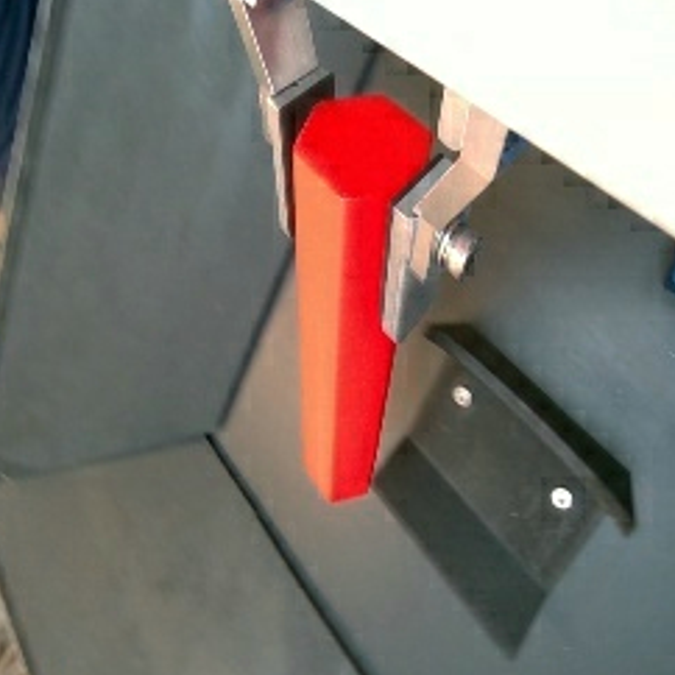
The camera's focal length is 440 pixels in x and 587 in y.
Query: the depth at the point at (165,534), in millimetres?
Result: 404 millimetres
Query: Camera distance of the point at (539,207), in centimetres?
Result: 28.0 centimetres
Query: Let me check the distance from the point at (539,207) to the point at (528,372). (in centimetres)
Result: 8.0 centimetres
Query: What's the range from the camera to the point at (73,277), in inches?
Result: 14.7 inches
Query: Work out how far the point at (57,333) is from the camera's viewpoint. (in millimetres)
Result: 389 millimetres
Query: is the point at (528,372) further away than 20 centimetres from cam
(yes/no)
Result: yes
